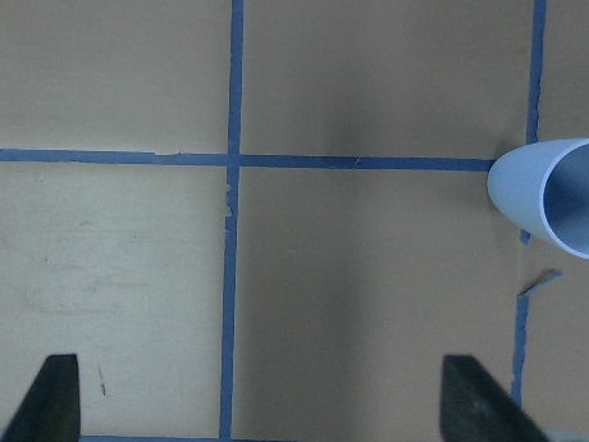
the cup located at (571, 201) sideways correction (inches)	right: 10.6
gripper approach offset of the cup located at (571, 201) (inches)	12.0
